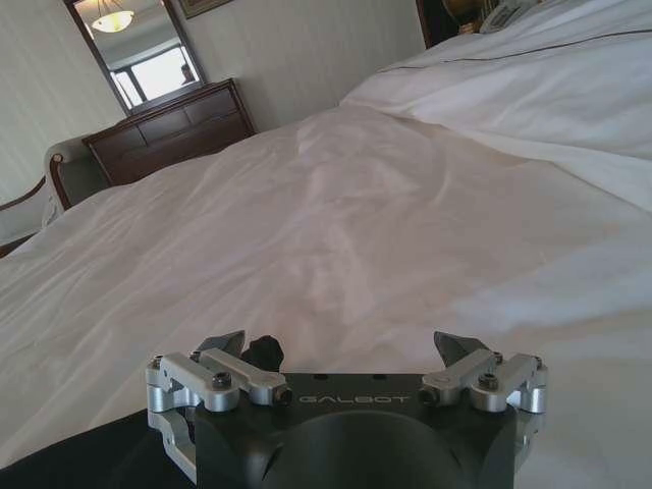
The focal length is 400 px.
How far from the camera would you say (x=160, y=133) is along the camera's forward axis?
2831 millimetres

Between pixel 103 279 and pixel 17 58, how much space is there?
3.357 meters

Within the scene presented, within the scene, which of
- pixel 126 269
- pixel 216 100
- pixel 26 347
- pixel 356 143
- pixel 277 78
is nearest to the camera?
pixel 26 347

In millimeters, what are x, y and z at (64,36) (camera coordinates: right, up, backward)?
(-1889, 1559, -2907)

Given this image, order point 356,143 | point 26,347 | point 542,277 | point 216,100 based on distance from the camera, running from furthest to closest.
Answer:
point 216,100
point 356,143
point 26,347
point 542,277

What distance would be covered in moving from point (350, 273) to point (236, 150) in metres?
0.996

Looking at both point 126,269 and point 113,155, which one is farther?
point 113,155

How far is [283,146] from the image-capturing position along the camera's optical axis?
3.471 ft

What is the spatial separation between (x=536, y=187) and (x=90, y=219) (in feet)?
3.981

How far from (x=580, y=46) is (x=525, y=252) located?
0.317 meters

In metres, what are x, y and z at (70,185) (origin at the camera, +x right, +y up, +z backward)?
(-1.718, 0.425, -2.712)

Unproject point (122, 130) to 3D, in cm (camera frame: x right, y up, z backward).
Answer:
(-140.1, 82.5, -279.4)

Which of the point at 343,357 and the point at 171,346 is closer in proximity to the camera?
the point at 343,357

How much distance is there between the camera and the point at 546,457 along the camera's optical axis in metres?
0.181

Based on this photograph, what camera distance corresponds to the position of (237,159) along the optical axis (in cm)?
109.4

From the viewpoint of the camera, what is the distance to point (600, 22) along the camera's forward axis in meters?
0.531

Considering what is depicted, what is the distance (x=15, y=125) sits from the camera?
3.090 meters

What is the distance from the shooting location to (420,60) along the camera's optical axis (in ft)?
3.221

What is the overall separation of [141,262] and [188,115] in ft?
8.210

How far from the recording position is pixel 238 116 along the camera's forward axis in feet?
9.367

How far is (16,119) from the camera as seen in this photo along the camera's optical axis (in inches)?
121.07

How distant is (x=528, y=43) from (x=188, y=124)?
2.607 metres

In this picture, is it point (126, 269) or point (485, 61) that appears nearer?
point (126, 269)
